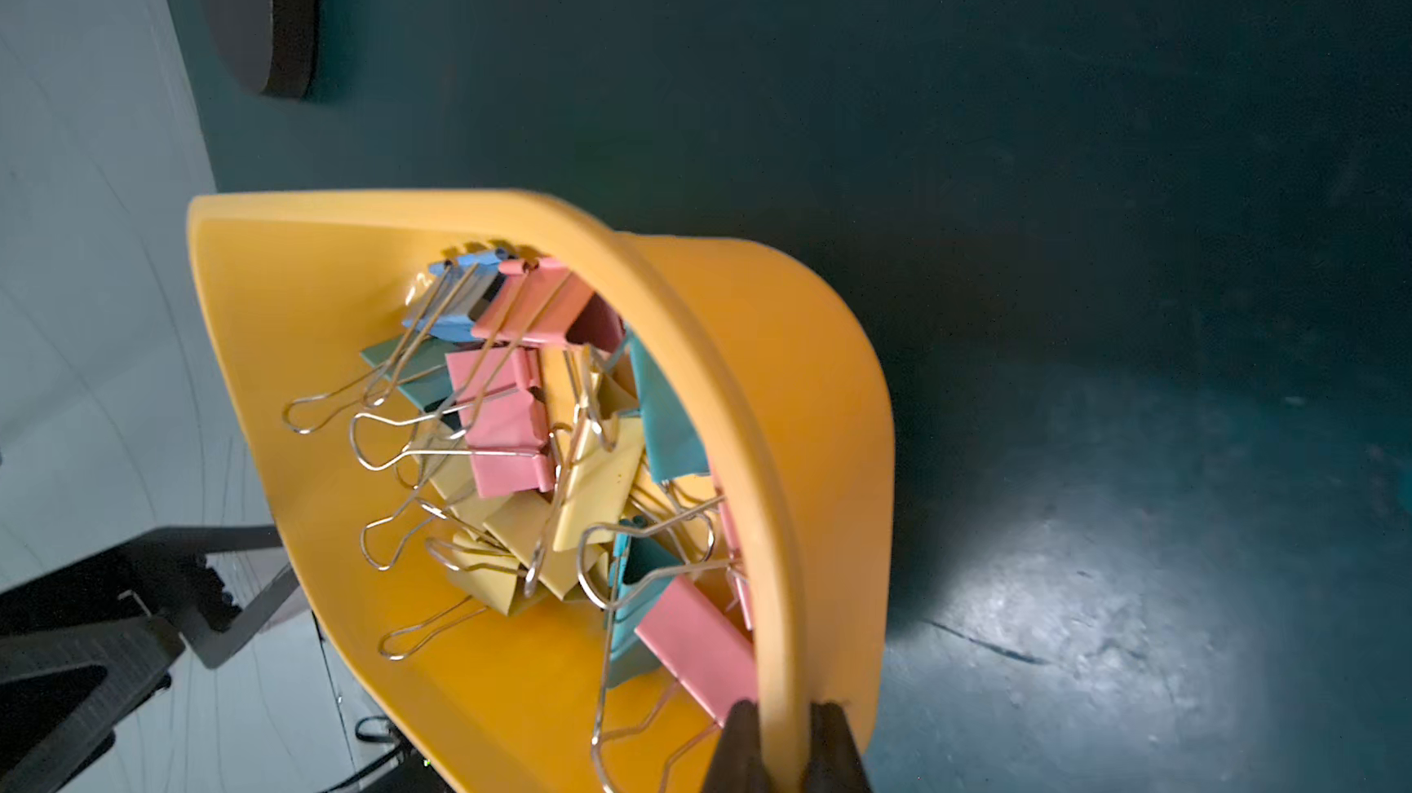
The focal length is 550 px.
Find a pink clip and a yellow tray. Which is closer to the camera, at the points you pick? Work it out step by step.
Pink clip: at (688, 634), depth: about 15.5 cm
Yellow tray: at (303, 261), depth: about 18.5 cm
Comparison: 15.5 < 18.5
Answer: pink clip
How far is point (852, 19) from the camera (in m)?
0.142
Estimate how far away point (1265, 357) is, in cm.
10.9
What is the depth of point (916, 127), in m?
0.139
